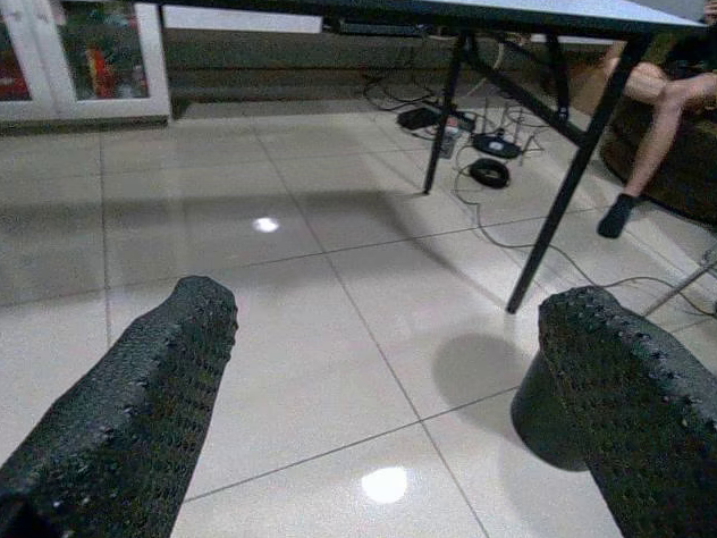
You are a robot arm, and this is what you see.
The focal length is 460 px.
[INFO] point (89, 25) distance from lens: 54.1 inches
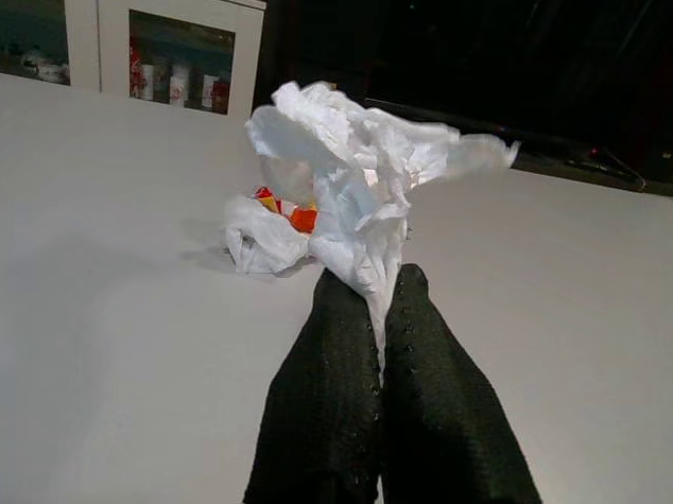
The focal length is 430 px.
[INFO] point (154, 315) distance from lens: 9.4 inches
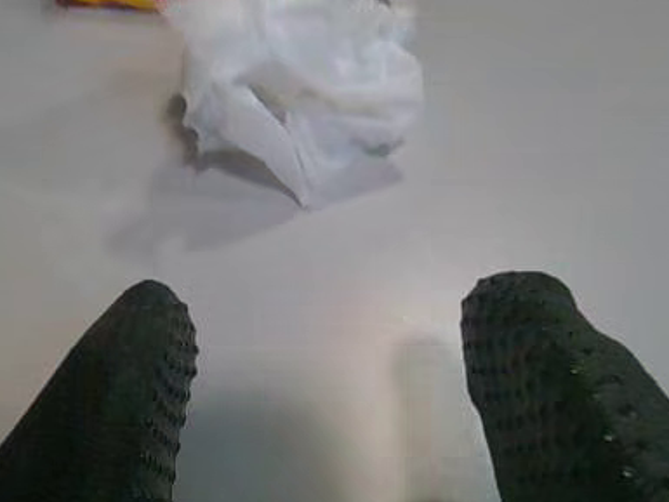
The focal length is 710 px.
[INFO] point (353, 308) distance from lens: 5.8 inches
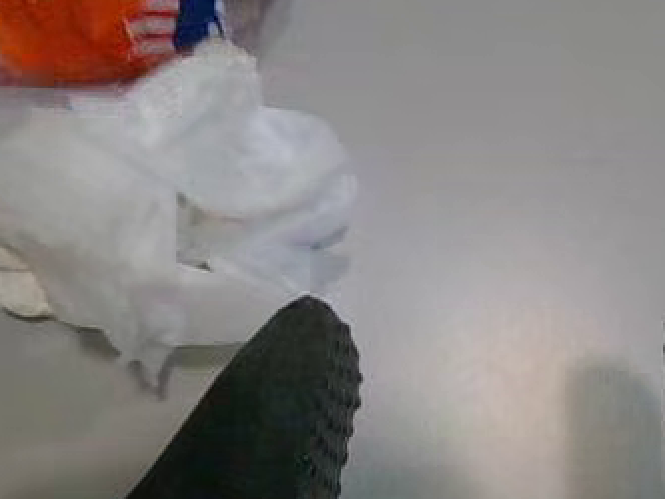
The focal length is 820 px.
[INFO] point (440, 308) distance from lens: 5.6 inches
